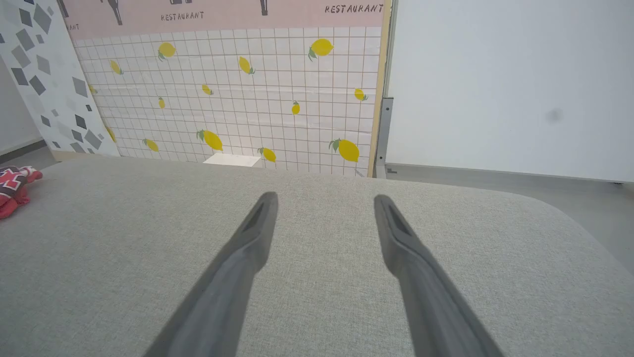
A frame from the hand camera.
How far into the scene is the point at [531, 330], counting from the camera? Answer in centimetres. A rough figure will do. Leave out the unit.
21
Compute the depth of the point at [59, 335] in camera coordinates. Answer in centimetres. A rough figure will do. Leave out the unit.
20
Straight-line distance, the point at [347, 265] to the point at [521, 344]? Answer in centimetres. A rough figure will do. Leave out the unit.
16
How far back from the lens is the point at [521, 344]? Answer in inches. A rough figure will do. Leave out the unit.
8
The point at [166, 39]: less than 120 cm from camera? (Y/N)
Y
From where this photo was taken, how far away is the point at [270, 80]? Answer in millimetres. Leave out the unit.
866
